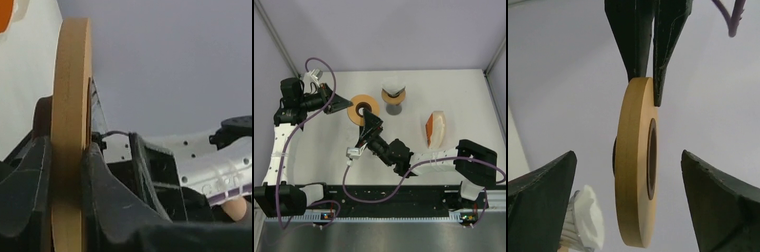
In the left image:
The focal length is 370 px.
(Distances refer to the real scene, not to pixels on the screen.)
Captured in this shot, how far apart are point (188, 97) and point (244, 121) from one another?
1.477ft

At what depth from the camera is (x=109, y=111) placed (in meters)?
1.05

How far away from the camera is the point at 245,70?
3.014 ft

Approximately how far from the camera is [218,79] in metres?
0.94

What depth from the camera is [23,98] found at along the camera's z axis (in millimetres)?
689

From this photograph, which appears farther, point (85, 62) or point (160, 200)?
point (160, 200)

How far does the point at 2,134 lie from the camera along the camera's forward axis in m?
0.62

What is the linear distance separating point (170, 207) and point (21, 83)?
50.2 centimetres

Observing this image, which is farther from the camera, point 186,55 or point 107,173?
point 186,55

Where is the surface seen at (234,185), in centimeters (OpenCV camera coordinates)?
(12.2, 6.8, 46.1)

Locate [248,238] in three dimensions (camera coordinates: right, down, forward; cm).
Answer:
(1.0, 1.0, 3.5)

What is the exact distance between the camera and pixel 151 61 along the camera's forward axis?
0.95 m

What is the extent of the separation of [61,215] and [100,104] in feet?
2.99

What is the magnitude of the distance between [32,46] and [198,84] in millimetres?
433

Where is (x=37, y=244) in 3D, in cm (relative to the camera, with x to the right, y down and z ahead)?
(-1.9, 2.6, 8.0)

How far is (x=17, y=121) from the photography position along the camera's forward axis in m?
0.67

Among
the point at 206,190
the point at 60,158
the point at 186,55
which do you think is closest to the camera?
the point at 60,158

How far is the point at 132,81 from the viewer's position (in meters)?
0.99

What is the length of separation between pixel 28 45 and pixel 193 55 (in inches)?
15.97

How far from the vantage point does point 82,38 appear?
0.493ft

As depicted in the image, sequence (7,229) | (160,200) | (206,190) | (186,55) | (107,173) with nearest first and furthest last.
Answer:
(7,229) < (107,173) < (160,200) < (206,190) < (186,55)

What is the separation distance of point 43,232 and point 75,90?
6.0cm

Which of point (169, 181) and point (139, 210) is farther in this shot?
point (169, 181)
